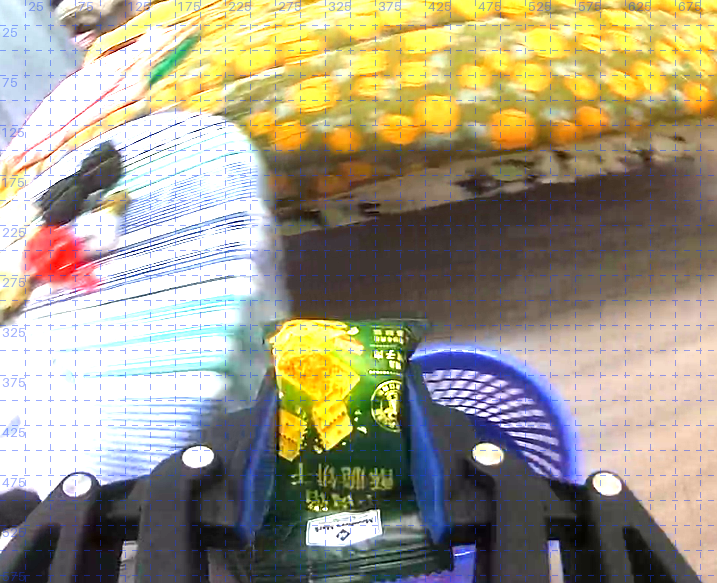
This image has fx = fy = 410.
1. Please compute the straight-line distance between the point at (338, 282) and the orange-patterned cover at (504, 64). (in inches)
approx. 20.5 inches
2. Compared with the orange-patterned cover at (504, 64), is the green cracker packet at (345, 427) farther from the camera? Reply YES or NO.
NO
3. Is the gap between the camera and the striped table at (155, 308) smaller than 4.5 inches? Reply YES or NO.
NO
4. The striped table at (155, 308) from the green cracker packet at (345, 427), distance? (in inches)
approx. 7.6 inches
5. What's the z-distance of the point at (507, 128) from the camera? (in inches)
approx. 16.3 inches
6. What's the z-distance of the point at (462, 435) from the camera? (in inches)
approx. 3.3 inches
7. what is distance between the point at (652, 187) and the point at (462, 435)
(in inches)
approx. 37.9 inches
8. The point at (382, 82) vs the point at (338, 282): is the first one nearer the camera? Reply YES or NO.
YES
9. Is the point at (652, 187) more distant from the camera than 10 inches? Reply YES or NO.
YES
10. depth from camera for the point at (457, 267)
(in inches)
approx. 29.9 inches
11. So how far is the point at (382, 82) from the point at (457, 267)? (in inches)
approx. 16.4 inches
